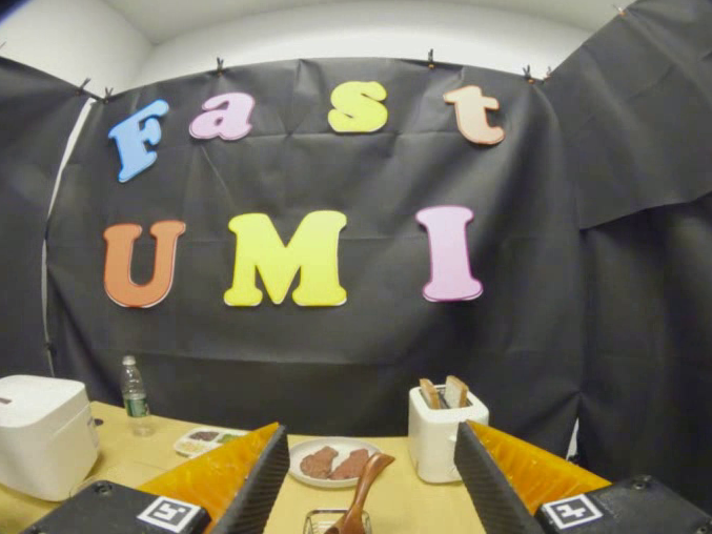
the plate located at (x=343, y=451) range from camera: 64.2 centimetres.
the point at (x=227, y=234) camera depth: 98.4 centimetres.
how much farther the point at (x=337, y=44) is than the point at (x=577, y=228): 22.2 centimetres.
distance camera to the point at (x=431, y=223): 94.8 centimetres.
the point at (x=239, y=120) depth from viewpoint: 101.7 centimetres.
the plate located at (x=343, y=451) ↔ the point at (x=227, y=234) distance: 76.2 centimetres.
viewer distance to the point at (x=433, y=227): 94.5 centimetres.
